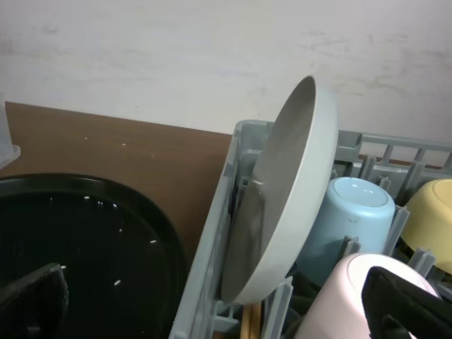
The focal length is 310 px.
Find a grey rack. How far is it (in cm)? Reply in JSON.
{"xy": [377, 169], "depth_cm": 41.4}
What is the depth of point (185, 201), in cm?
43.3
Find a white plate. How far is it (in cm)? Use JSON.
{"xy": [282, 235], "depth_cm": 16.4}
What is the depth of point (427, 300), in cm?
7.0
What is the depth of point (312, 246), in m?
0.28
